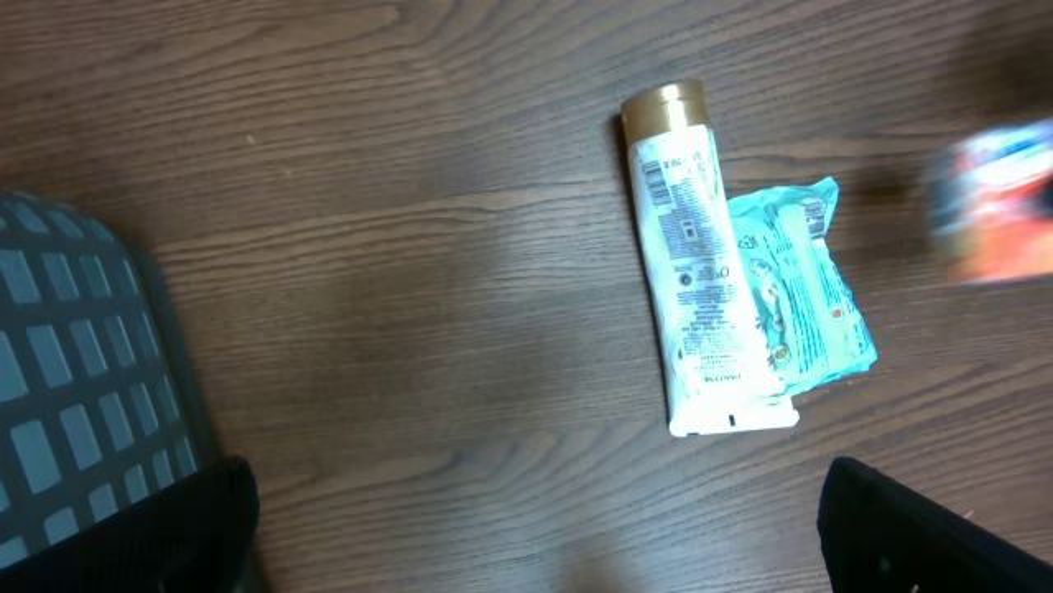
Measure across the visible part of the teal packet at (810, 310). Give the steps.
Actual size ≈ 12.2 cm
Opposite edges: (780, 187), (828, 380)
Size in pixels = √((828 − 780)² + (380 − 187)²) = 199 px
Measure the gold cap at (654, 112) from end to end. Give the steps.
Actual size ≈ 4.6 cm
Opposite edges: (623, 122), (704, 98)
Size in pixels = √((704 − 623)² + (122 − 98)²) = 84 px
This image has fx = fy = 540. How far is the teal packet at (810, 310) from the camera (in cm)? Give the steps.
Depth = focal length × actual size / size in pixels = 540 × 12.2 / 199 = 33.1 cm
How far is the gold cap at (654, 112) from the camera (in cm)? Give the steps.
Depth = focal length × actual size / size in pixels = 540 × 4.6 / 84 = 29.6 cm
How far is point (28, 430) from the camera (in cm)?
18.9
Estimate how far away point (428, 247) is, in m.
0.340
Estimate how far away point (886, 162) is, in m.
0.344
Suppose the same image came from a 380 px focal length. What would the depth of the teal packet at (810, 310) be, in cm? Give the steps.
Depth = focal length × actual size / size in pixels = 380 × 12.2 / 199 = 23.3 cm
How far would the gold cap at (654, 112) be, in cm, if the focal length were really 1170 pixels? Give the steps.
Depth = focal length × actual size / size in pixels = 1170 × 4.6 / 84 = 64.1 cm
